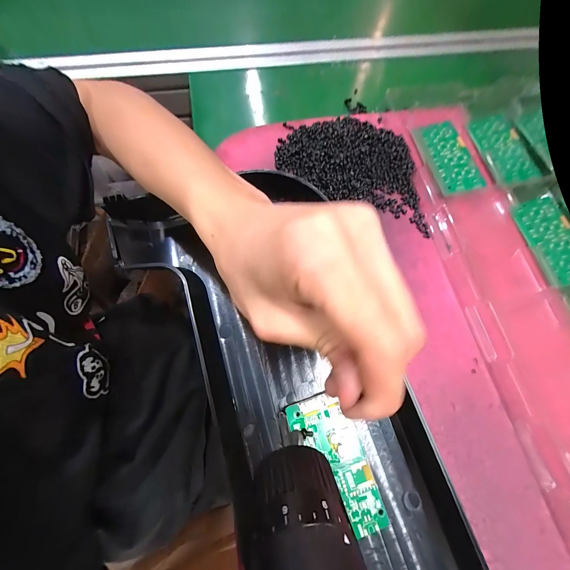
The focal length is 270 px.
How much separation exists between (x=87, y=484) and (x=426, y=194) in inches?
17.76

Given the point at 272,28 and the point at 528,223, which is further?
the point at 272,28

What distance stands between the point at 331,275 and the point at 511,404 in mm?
250

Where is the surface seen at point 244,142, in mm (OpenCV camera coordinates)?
(-45, -156, 296)

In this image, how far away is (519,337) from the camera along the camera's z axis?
0.815 ft

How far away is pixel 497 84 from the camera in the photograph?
32.9 centimetres

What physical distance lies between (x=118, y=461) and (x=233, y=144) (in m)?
0.380

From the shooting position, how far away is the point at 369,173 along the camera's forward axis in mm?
284

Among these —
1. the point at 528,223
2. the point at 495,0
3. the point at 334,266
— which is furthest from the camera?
the point at 495,0

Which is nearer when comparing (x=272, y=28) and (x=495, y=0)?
(x=272, y=28)

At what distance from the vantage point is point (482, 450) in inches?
8.67

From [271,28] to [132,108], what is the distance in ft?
1.252

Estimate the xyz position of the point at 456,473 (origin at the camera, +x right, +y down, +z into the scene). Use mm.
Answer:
(135, 149, 213)

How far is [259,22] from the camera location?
0.417 m

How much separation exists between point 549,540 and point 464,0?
1146 mm

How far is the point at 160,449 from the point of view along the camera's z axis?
0.343m

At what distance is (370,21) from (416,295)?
30.02 inches

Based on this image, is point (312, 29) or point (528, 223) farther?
point (312, 29)

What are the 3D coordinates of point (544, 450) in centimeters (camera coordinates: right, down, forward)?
(20.9, 13.4, 21.8)

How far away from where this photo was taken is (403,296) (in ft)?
0.332

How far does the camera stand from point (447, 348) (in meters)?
0.242

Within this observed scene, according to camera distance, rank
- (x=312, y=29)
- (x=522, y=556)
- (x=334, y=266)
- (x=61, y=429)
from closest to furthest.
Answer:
1. (x=334, y=266)
2. (x=522, y=556)
3. (x=61, y=429)
4. (x=312, y=29)

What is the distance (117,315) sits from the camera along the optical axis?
1.323ft
